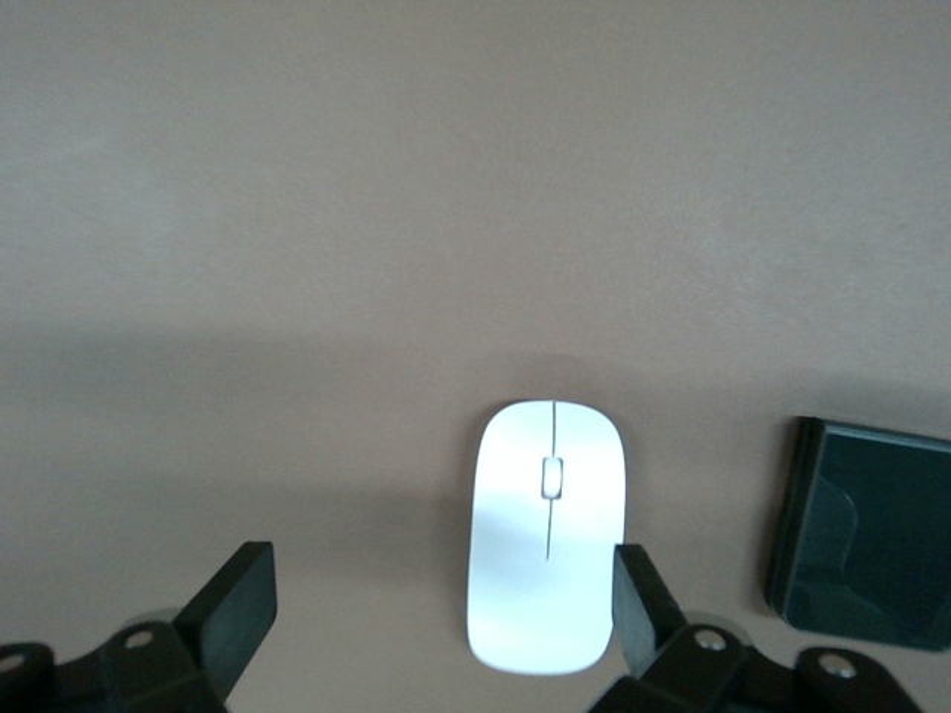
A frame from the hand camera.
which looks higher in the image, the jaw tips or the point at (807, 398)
the point at (807, 398)
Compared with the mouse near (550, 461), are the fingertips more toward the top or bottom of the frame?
bottom
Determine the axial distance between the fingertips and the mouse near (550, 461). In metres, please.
0.050 metres
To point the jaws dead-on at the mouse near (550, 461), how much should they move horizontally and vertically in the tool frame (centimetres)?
right by 3.6 centimetres; up by 2.2 centimetres
